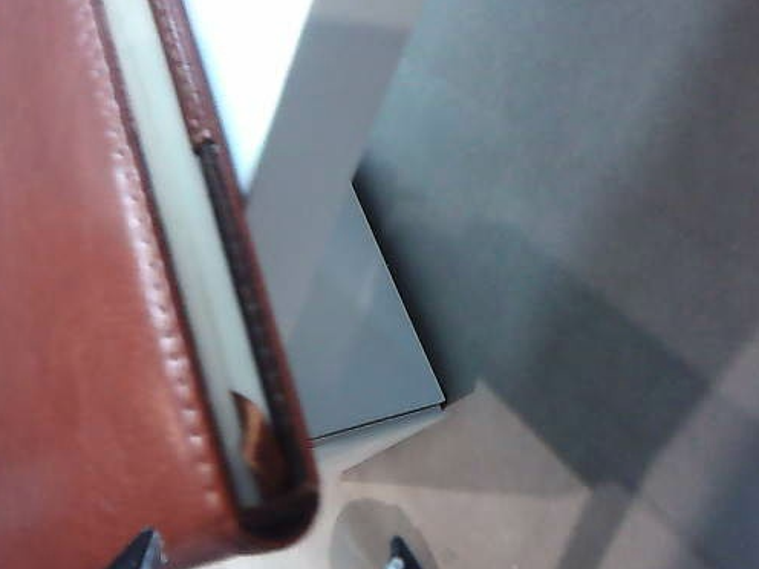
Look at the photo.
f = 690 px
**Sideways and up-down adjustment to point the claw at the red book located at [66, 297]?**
1.8 inches left, then 0.1 inches up.

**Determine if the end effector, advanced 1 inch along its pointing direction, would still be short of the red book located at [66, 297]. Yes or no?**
Yes.

